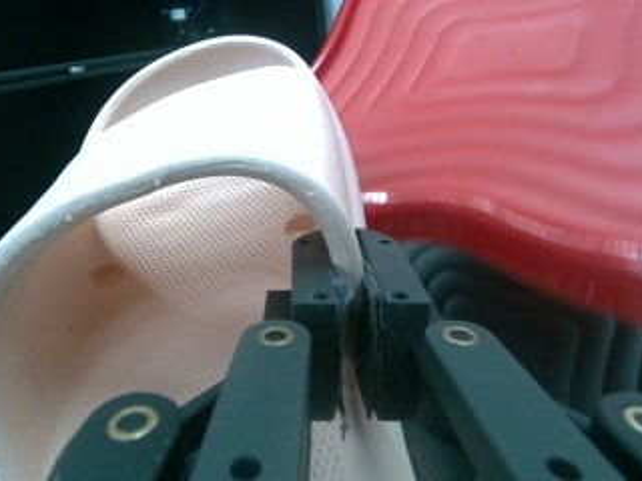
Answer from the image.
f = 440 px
<question>I want to know how far the slipper located at 183,249 is from the camera.
A. 0.346 m
B. 0.080 m
C. 0.166 m</question>
<answer>C.</answer>
<question>Depth-wise, which is further back, the spot at pixel 21,139 or the spot at pixel 3,261?
A. the spot at pixel 3,261
B. the spot at pixel 21,139</question>
<answer>B.</answer>
<question>Is the spot at pixel 63,145 more distant from the camera than 0.9 m?
A. No
B. Yes</question>
<answer>B.</answer>
<question>How far from the camera would you say the spot at pixel 554,379 is?
A. 0.095 m
B. 0.141 m
C. 0.211 m
D. 0.314 m</question>
<answer>D.</answer>
<question>Is the spot at pixel 324,301 nearer the camera than the spot at pixel 67,49 is?
A. Yes
B. No</question>
<answer>A.</answer>
